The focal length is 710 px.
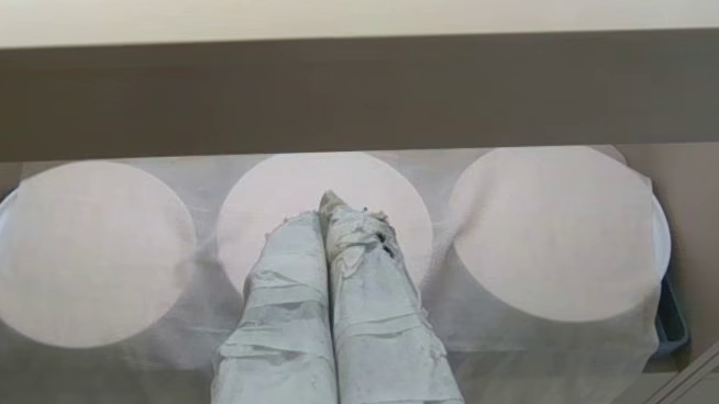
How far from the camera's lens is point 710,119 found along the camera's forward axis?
48.2cm

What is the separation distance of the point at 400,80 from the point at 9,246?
55.3 centimetres

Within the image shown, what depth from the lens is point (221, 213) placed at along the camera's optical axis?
808mm

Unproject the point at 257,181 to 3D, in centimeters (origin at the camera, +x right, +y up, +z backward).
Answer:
(-12.3, 2.3, -83.8)

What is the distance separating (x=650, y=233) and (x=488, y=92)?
489mm

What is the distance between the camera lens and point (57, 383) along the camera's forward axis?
28.57 inches

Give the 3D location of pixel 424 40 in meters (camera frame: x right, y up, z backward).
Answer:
(0.032, 0.084, -0.385)

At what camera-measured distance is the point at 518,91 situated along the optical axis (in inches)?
17.07

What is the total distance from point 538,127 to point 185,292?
0.443 meters

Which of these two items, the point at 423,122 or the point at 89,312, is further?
the point at 89,312

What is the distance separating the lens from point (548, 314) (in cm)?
78.0

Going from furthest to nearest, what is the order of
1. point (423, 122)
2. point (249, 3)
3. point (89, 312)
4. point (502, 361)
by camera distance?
point (502, 361) > point (89, 312) > point (423, 122) > point (249, 3)

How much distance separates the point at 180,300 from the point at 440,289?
0.286 meters

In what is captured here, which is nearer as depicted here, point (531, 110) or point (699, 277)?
point (531, 110)

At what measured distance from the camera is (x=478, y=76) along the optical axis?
1.367ft

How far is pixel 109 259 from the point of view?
0.764 meters

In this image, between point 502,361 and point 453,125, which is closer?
point 453,125

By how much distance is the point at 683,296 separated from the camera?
0.822m

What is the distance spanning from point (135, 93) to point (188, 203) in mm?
436

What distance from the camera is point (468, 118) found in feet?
1.475

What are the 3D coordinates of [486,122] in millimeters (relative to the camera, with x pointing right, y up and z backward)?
(77, 48, -457)

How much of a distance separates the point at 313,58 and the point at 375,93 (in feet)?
0.163

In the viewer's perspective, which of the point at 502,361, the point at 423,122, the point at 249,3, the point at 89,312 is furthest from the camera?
the point at 502,361
